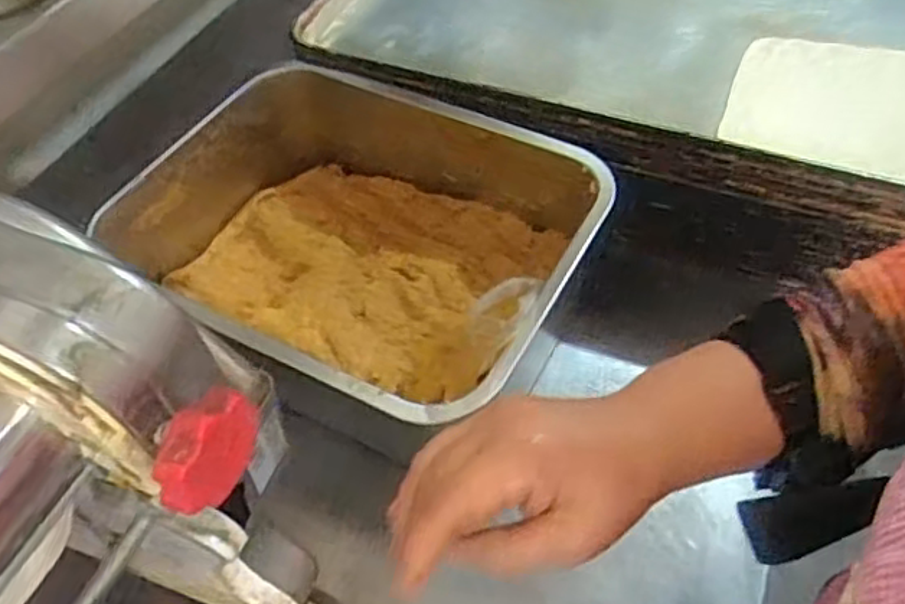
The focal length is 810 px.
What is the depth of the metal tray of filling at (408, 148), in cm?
65.5
